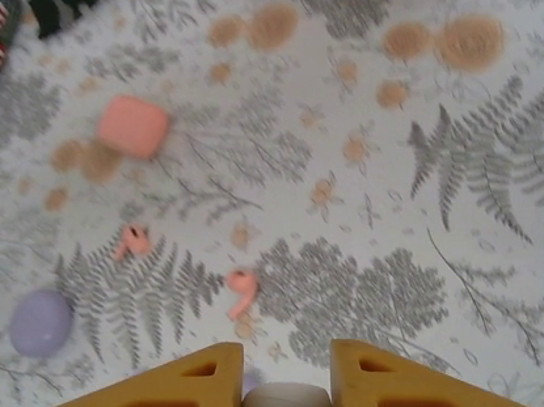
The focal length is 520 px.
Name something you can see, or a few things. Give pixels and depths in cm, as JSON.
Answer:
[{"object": "pink case", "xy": [133, 123], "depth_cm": 39.4}, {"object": "lilac case", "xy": [41, 322], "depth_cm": 38.1}]

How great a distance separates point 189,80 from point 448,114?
0.20 meters

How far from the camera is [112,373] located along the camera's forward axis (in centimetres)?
36.4

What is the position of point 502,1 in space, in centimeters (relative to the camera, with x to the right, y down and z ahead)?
(14.5, -12.7, 31.4)

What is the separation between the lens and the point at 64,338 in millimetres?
385

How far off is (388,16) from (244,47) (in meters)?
0.11

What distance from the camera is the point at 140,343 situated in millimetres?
360

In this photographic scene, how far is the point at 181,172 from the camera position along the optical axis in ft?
1.27

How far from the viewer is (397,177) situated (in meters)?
0.31

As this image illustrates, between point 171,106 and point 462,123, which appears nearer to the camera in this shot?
point 462,123

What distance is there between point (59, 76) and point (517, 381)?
0.44 metres

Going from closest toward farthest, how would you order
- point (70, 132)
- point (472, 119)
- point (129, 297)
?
point (472, 119)
point (129, 297)
point (70, 132)

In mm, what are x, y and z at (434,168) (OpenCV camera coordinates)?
(97, -21, 305)

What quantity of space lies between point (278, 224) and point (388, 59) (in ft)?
0.43

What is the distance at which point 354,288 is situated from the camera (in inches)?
12.06

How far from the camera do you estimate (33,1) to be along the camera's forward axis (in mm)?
523

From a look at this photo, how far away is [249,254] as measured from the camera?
34.3 centimetres

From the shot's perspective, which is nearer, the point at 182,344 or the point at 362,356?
the point at 362,356
